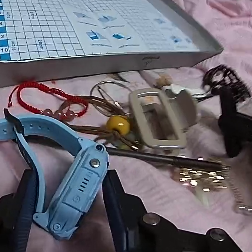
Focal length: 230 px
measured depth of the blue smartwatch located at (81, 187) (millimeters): 108
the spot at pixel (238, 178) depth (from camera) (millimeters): 174
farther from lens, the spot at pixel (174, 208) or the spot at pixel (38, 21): spot at pixel (38, 21)
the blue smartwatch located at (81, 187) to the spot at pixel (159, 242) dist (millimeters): 51
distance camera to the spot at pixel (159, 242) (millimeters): 70
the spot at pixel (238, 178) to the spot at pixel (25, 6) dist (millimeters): 302
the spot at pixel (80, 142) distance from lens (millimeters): 124
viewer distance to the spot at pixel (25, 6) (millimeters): 242
